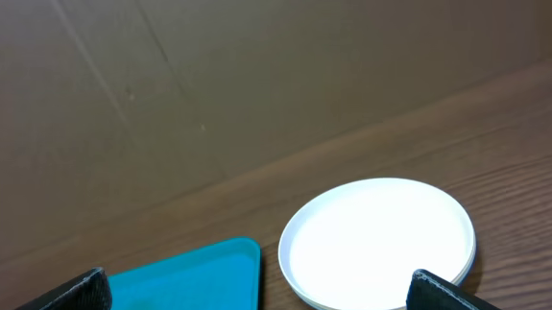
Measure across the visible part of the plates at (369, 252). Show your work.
Real size ~ 17.9 cm
Opposite edges: (301, 298), (452, 198)
Apparent size = sqrt((452 - 301)**2 + (298 - 198)**2) = 181 px
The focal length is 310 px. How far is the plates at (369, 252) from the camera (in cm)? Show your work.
Depth = focal length * real size / apparent size = 310 * 17.9 / 181 = 30.7 cm
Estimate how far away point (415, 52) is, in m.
0.546
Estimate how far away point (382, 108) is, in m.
0.591
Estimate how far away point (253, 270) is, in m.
0.374
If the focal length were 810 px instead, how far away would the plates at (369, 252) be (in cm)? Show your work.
Depth = focal length * real size / apparent size = 810 * 17.9 / 181 = 80.1 cm
